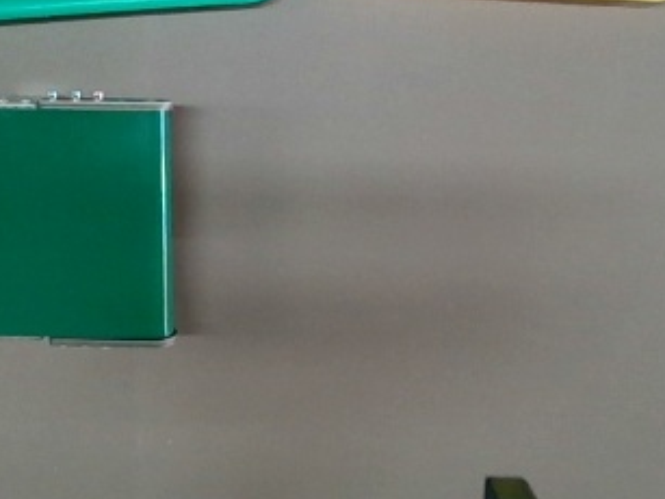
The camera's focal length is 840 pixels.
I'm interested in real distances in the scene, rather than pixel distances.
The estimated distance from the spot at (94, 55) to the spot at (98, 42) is 0.4 inches.
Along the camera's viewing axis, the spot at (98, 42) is 22.2 inches out.
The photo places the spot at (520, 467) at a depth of 26.1 inches.
